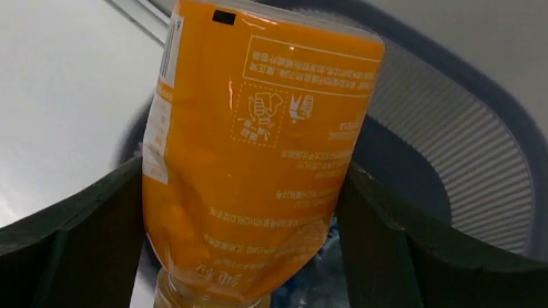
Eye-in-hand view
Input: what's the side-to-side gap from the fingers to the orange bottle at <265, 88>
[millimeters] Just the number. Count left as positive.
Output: -7
